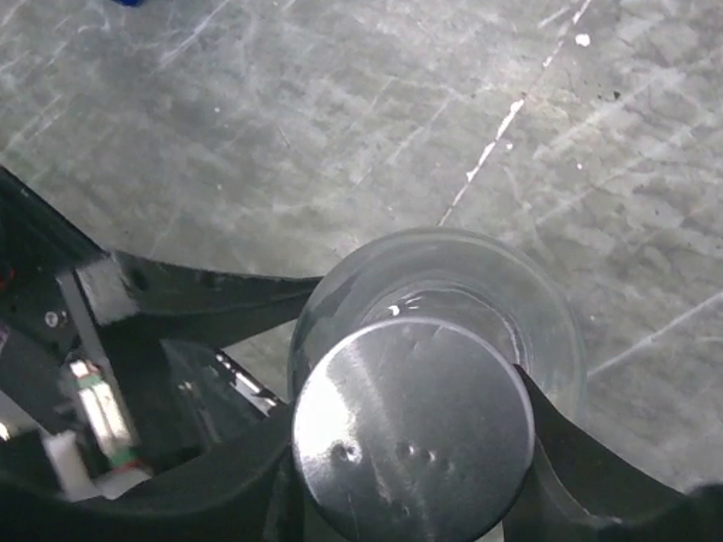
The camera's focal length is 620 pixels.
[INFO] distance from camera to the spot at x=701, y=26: 268 mm
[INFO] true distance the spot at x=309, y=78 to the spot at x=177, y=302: 188 mm
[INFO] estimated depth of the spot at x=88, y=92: 414 mm
